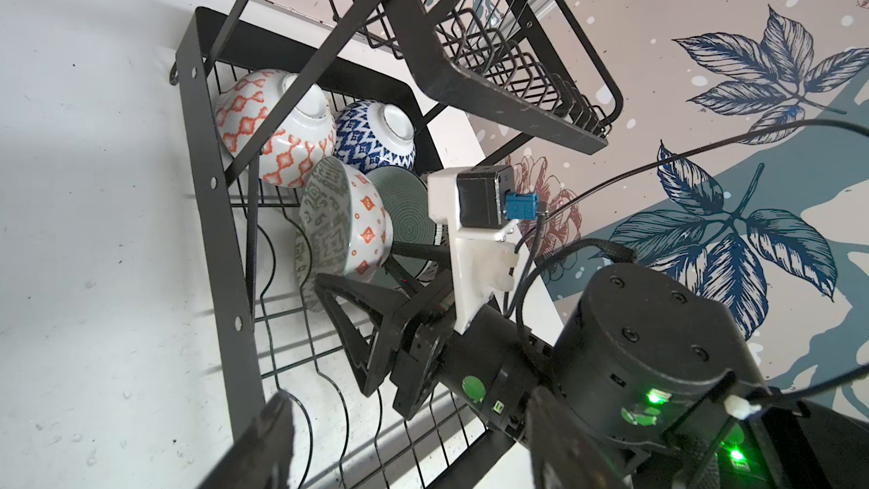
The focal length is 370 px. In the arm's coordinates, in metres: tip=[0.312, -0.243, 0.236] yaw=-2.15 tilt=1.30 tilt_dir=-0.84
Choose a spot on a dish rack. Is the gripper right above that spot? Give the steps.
Dish rack: at (379, 470)
Spot straight below the gripper: (154, 484)
Gap right in the picture: about 0.159 m
Gap up in the picture: about 0.017 m
Picture right, in the arm's axes = (cos(yaw), sin(yaw)) = (cos(-2.15), sin(-2.15)) = (-0.547, -0.837)
Picture up, in the arm's axes = (-sin(yaw), cos(yaw)) = (0.837, -0.547)
Move = gap right * picture right + gap up * picture up = 0.159 * (-0.547, -0.837) + 0.017 * (0.837, -0.547) = (-0.073, -0.142) m
Target = tip + move = (0.312, -0.243) + (-0.073, -0.142) = (0.239, -0.385) m
Distance to move = sqrt((-0.073)^2 + (-0.142)^2) = 0.160 m
Lined up (within 0.02 m)? 0.160 >= 0.02, so no
